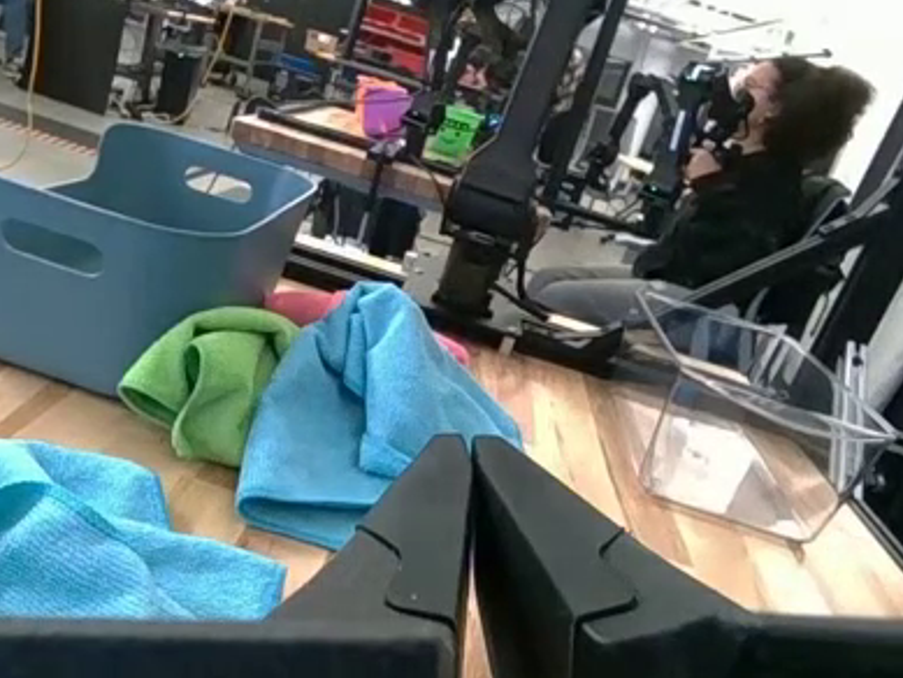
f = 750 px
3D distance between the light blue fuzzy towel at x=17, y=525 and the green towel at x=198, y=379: 16.6 centimetres.
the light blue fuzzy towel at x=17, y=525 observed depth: 26.4 centimetres.
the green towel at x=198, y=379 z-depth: 42.3 centimetres.
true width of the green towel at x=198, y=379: 6.5 centimetres.
